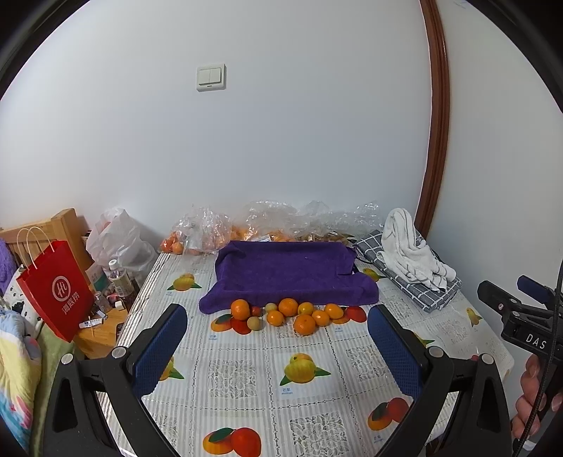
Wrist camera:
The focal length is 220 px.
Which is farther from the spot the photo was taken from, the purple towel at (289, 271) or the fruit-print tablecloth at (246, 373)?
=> Farther: the purple towel
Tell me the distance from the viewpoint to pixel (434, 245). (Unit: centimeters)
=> 70 cm.
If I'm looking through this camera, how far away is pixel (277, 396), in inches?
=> Roughly 11 in from the viewpoint.
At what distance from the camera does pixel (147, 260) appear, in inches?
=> Roughly 25 in.
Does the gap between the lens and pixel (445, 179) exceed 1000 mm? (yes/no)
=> no
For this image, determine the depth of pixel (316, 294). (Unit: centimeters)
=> Maybe 45 cm.
